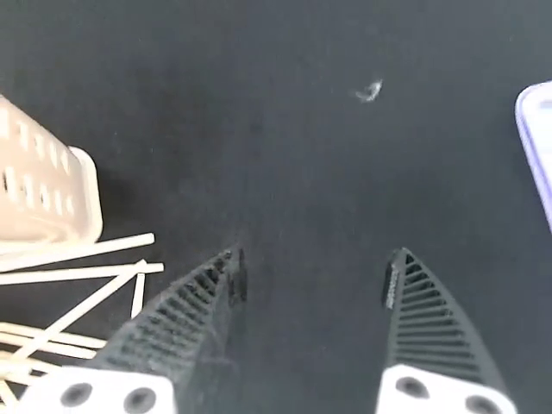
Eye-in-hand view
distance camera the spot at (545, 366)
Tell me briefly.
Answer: It's roughly 286mm from the lens.
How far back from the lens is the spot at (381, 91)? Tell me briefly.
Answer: Looks like 304mm.
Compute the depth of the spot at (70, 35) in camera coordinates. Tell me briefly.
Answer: The depth is 290mm.
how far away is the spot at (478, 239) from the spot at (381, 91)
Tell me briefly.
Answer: Close to 133mm.
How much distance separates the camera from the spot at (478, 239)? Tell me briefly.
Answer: The camera is 294mm from the spot at (478, 239).
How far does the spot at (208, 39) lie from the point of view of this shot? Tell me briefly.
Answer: 298mm or so.
